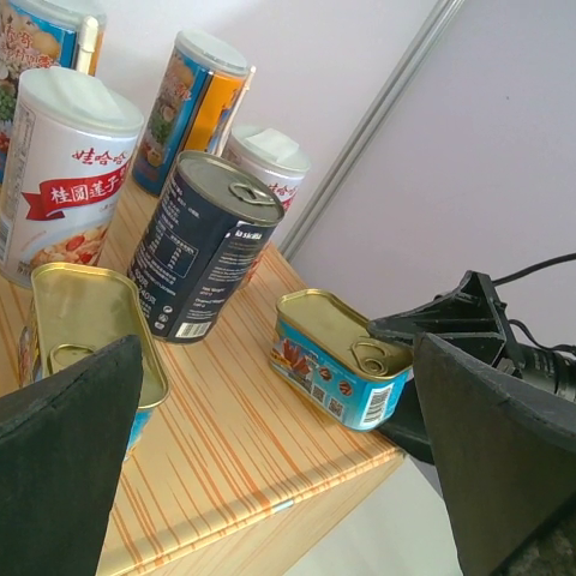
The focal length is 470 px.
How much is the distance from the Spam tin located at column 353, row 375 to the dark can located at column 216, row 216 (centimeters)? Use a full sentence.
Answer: The distance separating the Spam tin located at column 353, row 375 and the dark can located at column 216, row 216 is roughly 12.4 centimetres.
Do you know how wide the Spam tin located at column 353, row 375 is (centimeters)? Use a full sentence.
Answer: A grasp on the Spam tin located at column 353, row 375 requires a jaw opening of about 6.5 centimetres.
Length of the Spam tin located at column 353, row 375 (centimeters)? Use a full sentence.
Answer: Along its longest axis, the Spam tin located at column 353, row 375 measures 9.3 centimetres.
